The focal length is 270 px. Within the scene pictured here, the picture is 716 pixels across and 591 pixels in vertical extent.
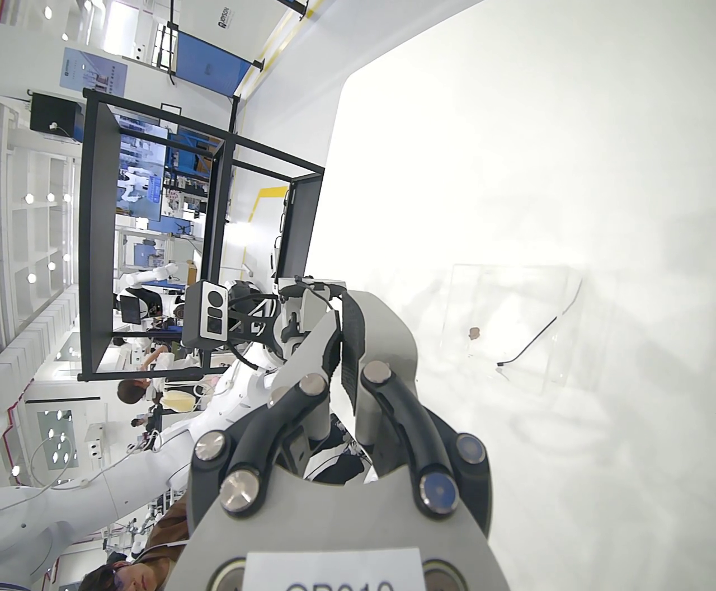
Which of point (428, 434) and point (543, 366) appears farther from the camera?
point (543, 366)

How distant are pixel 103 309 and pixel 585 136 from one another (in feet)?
3.837

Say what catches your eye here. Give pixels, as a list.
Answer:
- clear plastic bag (503, 324)

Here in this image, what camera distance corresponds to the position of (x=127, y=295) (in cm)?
190.0

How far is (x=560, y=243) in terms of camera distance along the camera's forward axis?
21.6cm

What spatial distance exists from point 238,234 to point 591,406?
3957mm

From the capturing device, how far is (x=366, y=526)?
5.2cm

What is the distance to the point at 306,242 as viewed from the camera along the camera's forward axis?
1.114m

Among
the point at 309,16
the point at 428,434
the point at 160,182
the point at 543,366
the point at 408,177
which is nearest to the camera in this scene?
the point at 428,434

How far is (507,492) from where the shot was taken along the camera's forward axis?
23.5cm

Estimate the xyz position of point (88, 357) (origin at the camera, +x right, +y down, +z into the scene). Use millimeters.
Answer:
(-730, 185, 706)

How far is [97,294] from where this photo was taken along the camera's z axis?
75.1cm

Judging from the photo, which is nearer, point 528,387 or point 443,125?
point 528,387

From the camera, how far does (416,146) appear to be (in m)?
0.361

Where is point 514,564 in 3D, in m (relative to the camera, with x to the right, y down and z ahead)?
(0.146, 0.245, 0.220)

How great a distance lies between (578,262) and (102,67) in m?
6.042

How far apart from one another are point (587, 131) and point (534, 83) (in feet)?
0.257

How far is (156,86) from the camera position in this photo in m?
3.807
